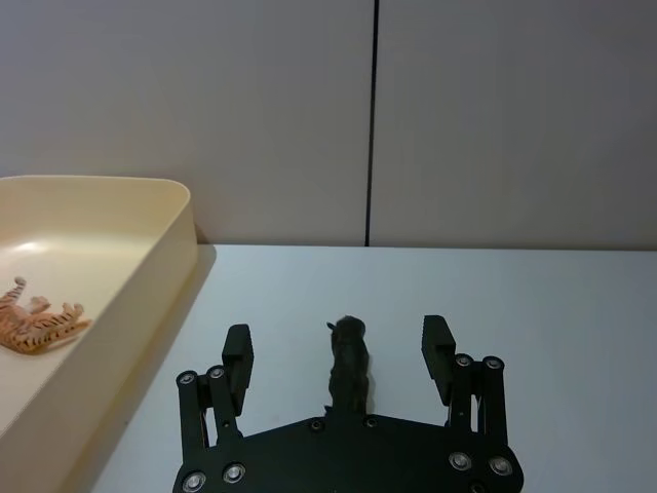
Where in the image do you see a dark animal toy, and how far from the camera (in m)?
[349,365], 0.264 m

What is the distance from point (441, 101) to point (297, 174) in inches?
5.97

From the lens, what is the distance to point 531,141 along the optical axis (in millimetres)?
369

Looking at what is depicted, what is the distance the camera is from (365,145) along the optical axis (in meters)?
0.383

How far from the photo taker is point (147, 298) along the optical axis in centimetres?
31.3

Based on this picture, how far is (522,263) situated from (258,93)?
12.36 inches

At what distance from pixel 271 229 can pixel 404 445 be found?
360 millimetres

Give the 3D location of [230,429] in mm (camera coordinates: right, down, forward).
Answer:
(-31, 58, 128)

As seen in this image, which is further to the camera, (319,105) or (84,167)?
(84,167)

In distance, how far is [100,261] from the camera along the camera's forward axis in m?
0.432

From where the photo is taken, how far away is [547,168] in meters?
0.384

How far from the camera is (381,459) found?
103 mm

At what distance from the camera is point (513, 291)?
38.8cm

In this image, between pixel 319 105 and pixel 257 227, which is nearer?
pixel 319 105

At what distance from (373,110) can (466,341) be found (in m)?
0.218

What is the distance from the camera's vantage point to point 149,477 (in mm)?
249

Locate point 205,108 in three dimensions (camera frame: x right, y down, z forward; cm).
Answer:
(-11.3, -12.9, 37.4)

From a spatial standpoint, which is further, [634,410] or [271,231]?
[271,231]
